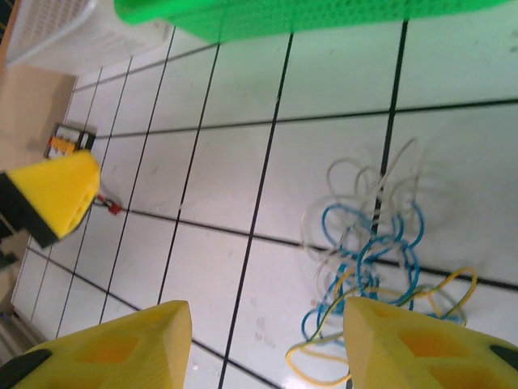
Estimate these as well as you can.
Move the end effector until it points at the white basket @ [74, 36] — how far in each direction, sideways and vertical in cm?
23.0 cm left / 7.6 cm up
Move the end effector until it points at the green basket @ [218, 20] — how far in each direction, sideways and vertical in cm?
3.8 cm left / 8.7 cm up
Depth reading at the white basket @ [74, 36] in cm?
38.9 cm
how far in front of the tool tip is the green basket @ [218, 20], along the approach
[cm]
24.9 cm
